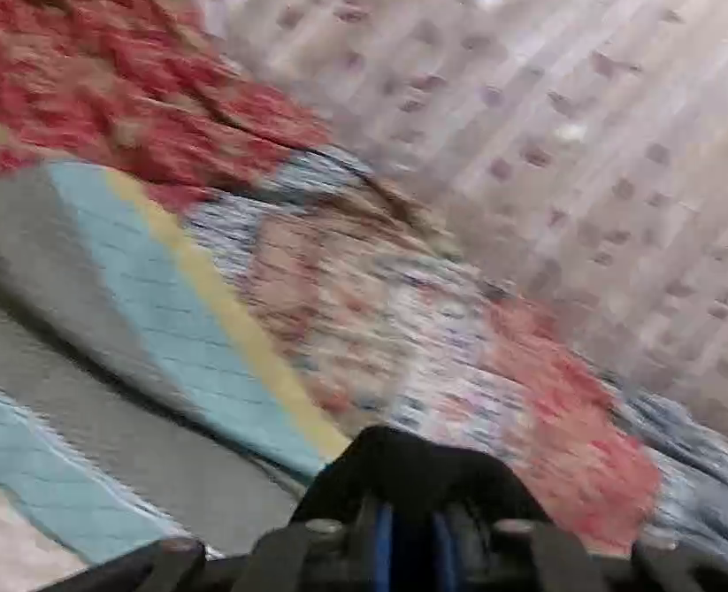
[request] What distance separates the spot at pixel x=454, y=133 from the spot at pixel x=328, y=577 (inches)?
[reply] Around 47.4 inches.
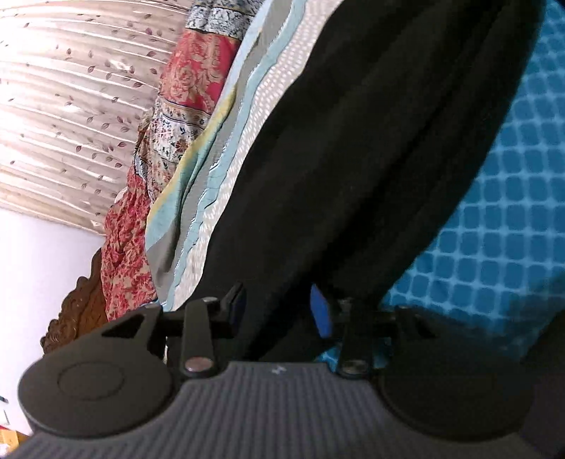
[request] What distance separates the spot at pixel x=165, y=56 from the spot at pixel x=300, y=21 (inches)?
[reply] Around 43.0 inches.
